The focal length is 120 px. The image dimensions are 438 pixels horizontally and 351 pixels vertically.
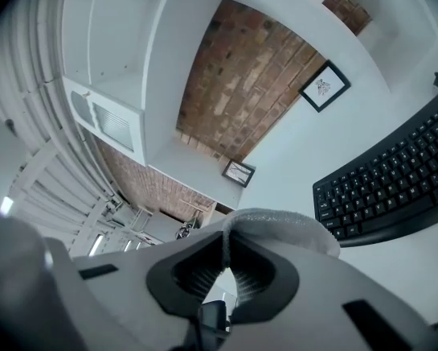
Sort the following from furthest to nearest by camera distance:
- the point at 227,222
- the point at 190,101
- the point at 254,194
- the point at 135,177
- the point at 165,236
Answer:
the point at 165,236, the point at 135,177, the point at 190,101, the point at 254,194, the point at 227,222

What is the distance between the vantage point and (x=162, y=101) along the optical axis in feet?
1.277

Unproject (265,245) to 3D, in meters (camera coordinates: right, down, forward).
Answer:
(0.032, 0.050, 0.077)

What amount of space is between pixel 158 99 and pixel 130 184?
2.102 meters

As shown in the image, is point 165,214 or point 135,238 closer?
point 165,214

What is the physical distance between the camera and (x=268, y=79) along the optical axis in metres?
0.399

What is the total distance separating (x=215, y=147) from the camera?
77.1 cm

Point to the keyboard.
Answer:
(407, 172)

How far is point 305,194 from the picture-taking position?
26.4 cm

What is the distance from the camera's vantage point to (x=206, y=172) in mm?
678

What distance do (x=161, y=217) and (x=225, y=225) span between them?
2.699 metres

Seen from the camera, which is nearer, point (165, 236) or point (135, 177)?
point (135, 177)

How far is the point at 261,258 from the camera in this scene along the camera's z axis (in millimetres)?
65

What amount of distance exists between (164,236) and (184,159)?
7.012ft

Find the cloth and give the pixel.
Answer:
(279, 226)

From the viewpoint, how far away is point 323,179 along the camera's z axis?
21.0 centimetres

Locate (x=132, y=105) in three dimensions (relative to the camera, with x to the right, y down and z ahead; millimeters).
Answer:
(-292, -227, 330)

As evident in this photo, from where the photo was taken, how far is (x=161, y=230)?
2216 mm

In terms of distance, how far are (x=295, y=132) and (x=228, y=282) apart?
2.119ft
